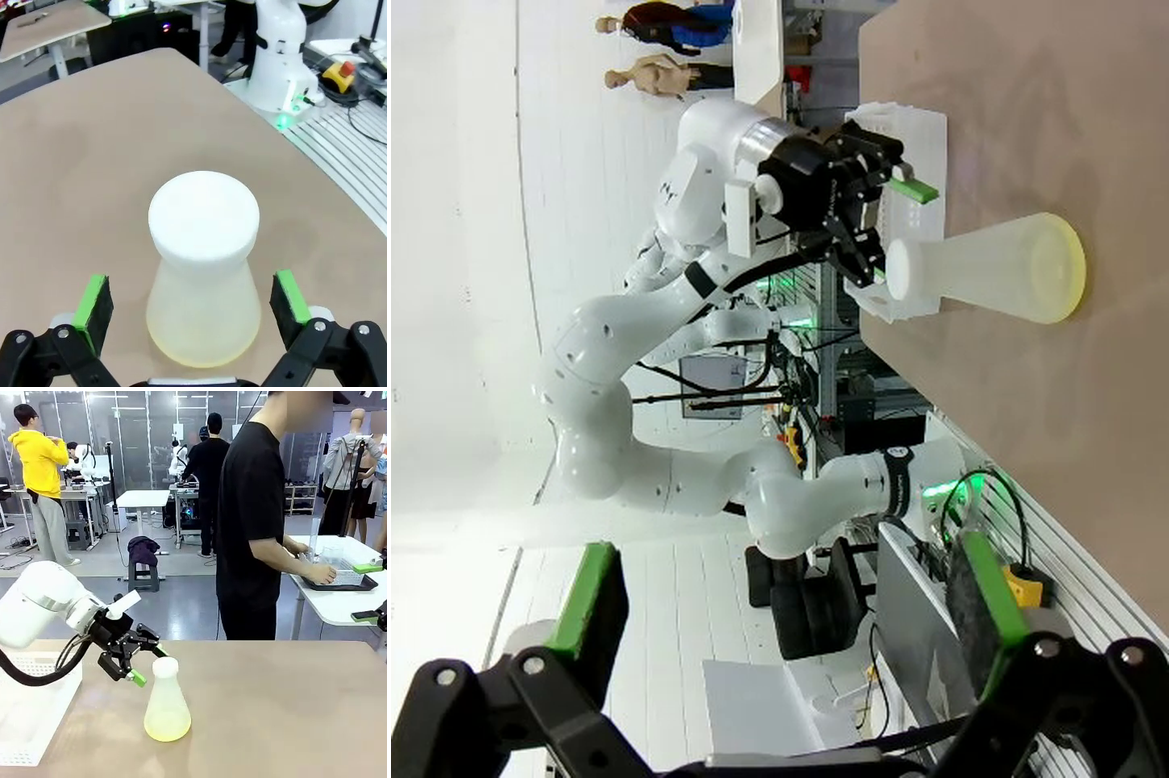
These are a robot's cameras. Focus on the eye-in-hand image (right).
- Quick one: depth of the surface at (427, 721)? Reply in plain English.
- In camera coordinates, the surface at (427, 721) has a depth of 2.8 inches.
- What's the depth of the surface at (1131, 81) in this frame? Reply in plain English.
- The surface at (1131, 81) is at a depth of 14.4 inches.
- Which is closest to the camera between the flask at (977, 268) and the surface at (401, 483)? Reply in plain English.
- Comparing how far the flask at (977, 268) and the surface at (401, 483) are from the camera, the nearer is the flask at (977, 268).
- Need depth of the surface at (1015, 110) from the camera. Reply in plain English.
- The surface at (1015, 110) is at a depth of 20.9 inches.
- What's the camera's distance to the surface at (957, 412)? Reply in plain English.
- The surface at (957, 412) sits 29.5 inches from the camera.
- Say the depth of the surface at (529, 78). Reply in plain English.
- Seen from the camera, the surface at (529, 78) lies at a depth of 152.2 inches.
